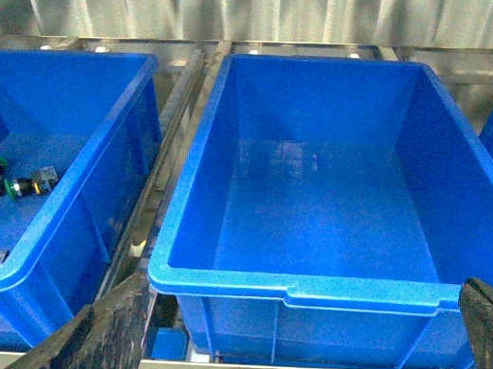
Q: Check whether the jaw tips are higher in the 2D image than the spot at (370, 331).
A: yes
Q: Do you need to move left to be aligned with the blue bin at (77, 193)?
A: yes
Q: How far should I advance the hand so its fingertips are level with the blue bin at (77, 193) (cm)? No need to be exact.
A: about 27 cm
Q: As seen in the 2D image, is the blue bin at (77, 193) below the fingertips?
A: no
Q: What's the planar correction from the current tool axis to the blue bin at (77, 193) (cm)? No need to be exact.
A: 21 cm to the left, then 12 cm down
